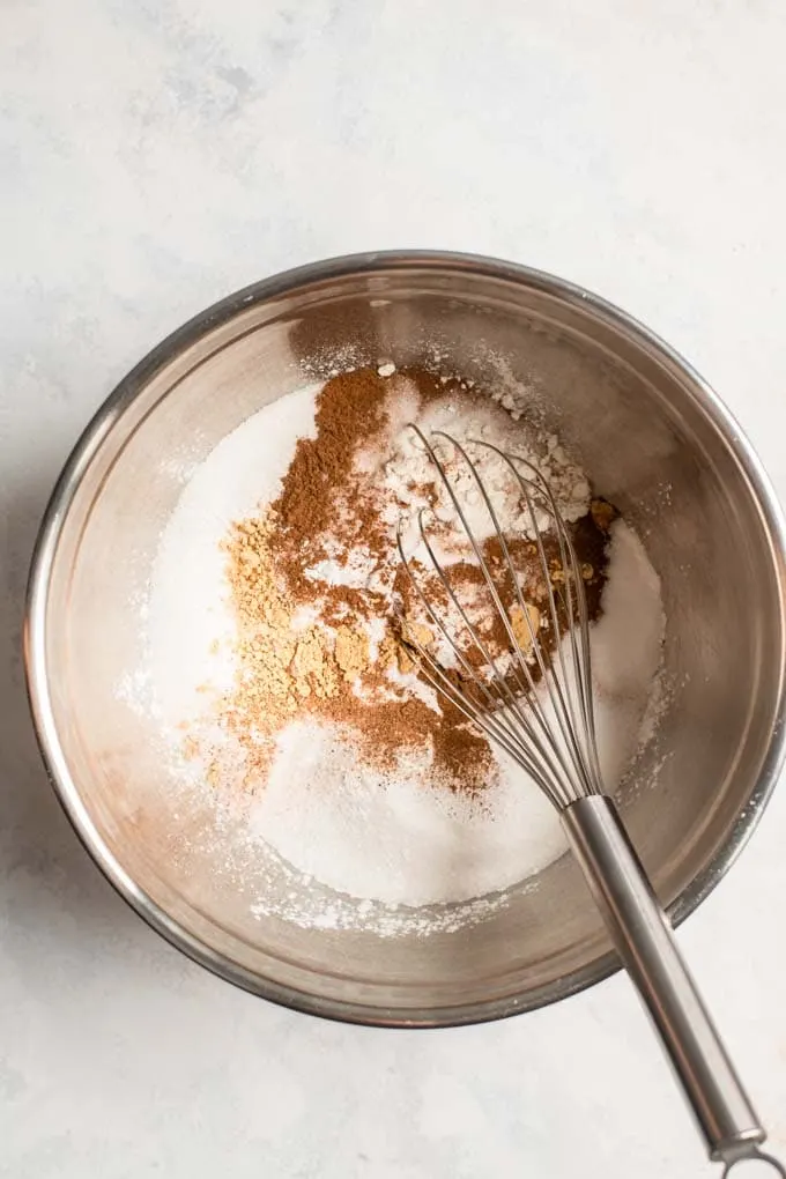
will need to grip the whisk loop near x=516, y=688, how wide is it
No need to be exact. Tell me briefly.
My estimate is 0.06 meters.
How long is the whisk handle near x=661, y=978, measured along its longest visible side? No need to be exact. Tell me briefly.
I'd put the whisk handle near x=661, y=978 at 0.12 meters.
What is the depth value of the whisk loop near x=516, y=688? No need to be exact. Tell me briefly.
It's about 0.56 meters away.
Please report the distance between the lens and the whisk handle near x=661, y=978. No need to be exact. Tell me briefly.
Around 0.45 meters.
